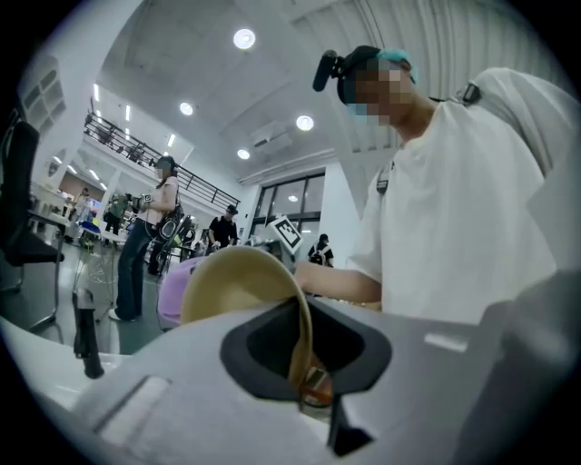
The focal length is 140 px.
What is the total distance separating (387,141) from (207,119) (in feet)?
20.770

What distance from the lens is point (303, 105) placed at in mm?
3546

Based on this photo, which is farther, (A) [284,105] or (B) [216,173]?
(B) [216,173]

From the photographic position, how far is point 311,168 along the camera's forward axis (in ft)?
16.064

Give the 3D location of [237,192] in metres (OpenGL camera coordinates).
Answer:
(-3.041, 1.956, -6.545)

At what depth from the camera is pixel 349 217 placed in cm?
365.3

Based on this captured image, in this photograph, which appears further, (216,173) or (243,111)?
(216,173)

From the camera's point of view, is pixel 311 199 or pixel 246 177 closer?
pixel 311 199

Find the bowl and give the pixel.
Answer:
(238, 281)

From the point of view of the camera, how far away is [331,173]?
4395mm

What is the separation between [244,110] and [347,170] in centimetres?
470.6

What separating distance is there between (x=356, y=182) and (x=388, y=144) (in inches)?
31.57

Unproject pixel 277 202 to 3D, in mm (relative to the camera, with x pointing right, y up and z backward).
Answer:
(-849, 1223, -5816)

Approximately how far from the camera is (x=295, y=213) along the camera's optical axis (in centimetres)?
498.8

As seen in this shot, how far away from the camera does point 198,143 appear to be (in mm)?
4577

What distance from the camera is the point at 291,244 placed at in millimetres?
234

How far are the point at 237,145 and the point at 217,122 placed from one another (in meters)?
1.366

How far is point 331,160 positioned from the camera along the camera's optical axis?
15.010 ft
